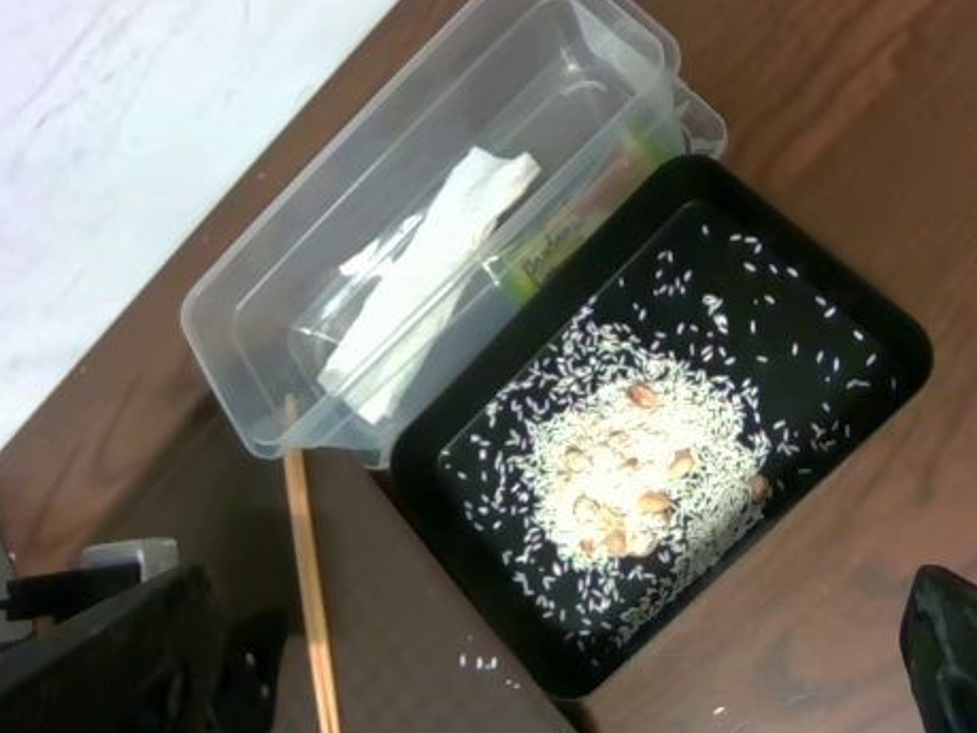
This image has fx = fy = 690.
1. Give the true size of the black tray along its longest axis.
288 millimetres
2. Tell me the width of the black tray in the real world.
191 millimetres
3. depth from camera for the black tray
388 millimetres
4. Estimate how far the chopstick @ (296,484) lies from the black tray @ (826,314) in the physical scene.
368 millimetres
